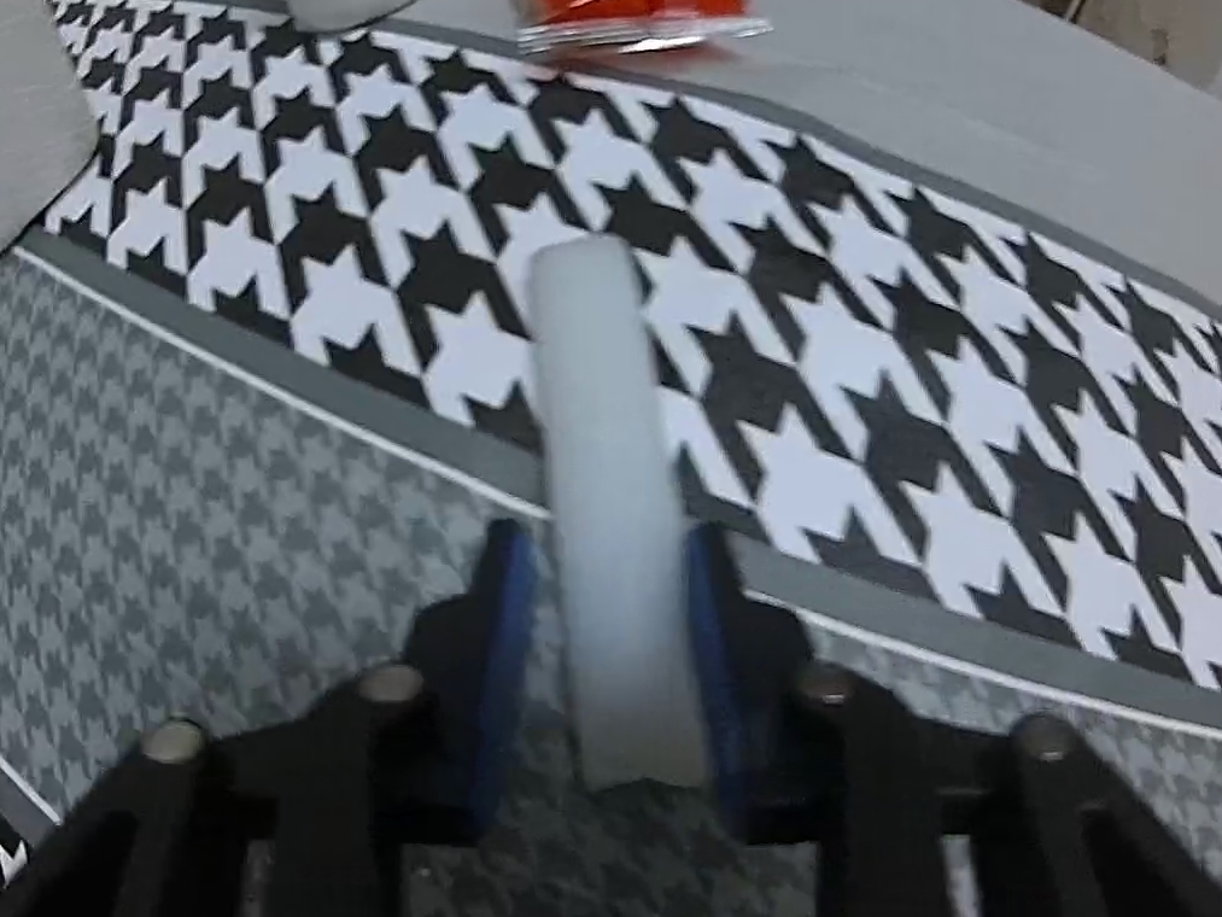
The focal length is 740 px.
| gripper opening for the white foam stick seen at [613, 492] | 2.2cm |
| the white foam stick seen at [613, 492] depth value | 12.8cm |
